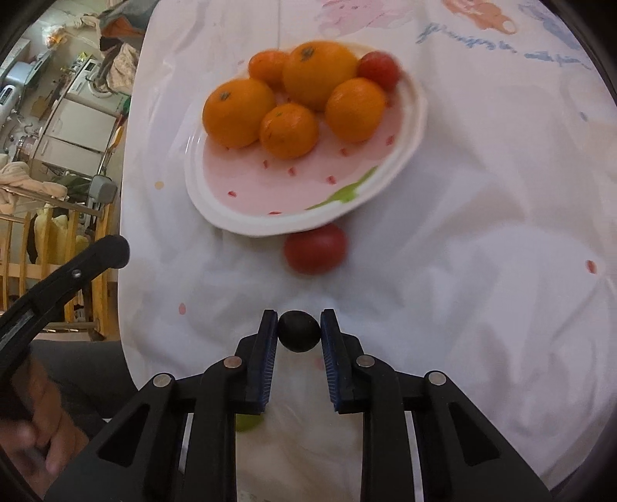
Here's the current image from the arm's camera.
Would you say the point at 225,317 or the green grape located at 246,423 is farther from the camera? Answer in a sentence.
Between the green grape located at 246,423 and the point at 225,317, the one that lies farther from the camera is the point at 225,317.

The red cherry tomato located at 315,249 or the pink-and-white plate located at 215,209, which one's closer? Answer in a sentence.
Checking the pink-and-white plate located at 215,209 against the red cherry tomato located at 315,249, the one with less depth is the red cherry tomato.

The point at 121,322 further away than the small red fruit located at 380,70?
yes

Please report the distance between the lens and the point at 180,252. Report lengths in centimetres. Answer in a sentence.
The range from the camera to the point at 180,252 is 19.3 centimetres.

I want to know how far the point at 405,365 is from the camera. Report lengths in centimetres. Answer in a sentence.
Looking through the camera, the point at 405,365 is about 11.3 centimetres away.

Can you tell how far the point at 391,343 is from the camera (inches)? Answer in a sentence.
The camera is separated from the point at 391,343 by 4.8 inches.

